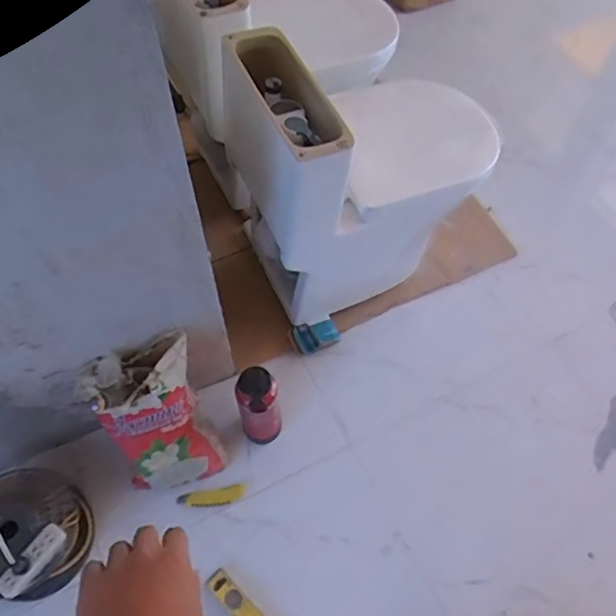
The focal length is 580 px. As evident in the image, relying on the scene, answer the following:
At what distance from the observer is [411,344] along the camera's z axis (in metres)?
1.579

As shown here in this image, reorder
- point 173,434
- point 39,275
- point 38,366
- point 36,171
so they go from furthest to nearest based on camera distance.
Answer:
point 173,434
point 38,366
point 39,275
point 36,171

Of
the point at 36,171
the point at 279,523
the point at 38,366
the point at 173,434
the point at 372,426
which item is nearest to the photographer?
the point at 36,171

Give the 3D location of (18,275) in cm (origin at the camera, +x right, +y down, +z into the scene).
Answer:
(-46.5, -5.2, 93.5)

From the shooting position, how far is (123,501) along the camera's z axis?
1.374 meters

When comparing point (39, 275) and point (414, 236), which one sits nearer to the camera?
point (39, 275)

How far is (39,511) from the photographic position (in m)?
1.238

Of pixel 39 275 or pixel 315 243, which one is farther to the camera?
pixel 315 243

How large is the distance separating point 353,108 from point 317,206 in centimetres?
51.1

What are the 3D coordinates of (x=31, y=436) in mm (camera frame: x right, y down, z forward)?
(-639, 297, 1343)

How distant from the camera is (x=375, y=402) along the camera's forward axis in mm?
1520

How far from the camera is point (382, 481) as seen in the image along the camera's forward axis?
1.384m

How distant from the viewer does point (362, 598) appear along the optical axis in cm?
127.3

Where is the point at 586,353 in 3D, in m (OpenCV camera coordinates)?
(0.727, 0.118, 1.517)

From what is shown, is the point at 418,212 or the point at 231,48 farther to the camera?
the point at 418,212

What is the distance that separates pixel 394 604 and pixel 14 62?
1223 mm

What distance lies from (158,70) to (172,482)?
0.993 metres

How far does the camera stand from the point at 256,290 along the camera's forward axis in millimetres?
1772

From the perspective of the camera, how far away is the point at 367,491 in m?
1.371

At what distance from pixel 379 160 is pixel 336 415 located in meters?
0.702

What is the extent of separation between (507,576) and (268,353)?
913 millimetres

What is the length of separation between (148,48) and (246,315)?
1.184 meters

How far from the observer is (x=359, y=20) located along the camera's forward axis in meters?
1.790
